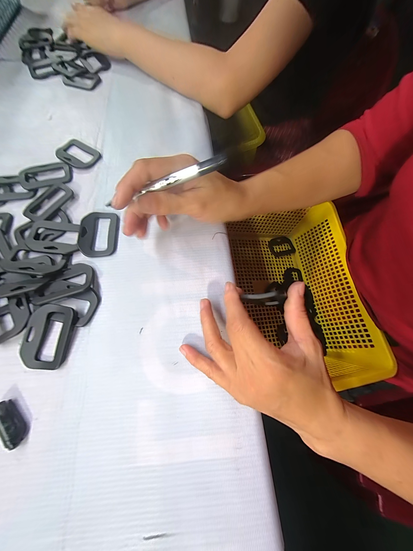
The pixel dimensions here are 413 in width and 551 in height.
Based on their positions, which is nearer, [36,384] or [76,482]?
[76,482]

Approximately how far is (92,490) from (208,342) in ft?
0.494

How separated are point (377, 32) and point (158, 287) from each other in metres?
0.732

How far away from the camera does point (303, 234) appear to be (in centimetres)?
41.0

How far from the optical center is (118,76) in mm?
343

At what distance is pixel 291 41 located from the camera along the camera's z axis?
0.948ft

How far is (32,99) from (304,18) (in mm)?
436

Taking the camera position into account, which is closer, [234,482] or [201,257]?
[234,482]

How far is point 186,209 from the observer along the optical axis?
18.2 centimetres

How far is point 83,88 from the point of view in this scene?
0.335 m

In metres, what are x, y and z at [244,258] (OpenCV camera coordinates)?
(0.077, -0.034, 0.391)

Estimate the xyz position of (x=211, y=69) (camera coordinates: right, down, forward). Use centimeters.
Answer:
(0.8, -30.3, 28.6)

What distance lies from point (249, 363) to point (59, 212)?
0.282m

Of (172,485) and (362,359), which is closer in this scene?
(172,485)

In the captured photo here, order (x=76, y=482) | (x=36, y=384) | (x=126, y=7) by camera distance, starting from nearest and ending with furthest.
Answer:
(x=76, y=482)
(x=36, y=384)
(x=126, y=7)

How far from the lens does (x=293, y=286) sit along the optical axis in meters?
0.169

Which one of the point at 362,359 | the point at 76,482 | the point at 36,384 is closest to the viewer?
the point at 76,482

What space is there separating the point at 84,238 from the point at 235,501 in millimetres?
287

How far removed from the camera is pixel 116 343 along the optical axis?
0.647 feet

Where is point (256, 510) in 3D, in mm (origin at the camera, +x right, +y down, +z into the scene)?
(39, 184, 152)

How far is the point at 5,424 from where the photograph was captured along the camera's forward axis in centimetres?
16.5

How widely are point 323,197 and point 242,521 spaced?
0.344 m

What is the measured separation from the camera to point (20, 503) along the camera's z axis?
155 mm
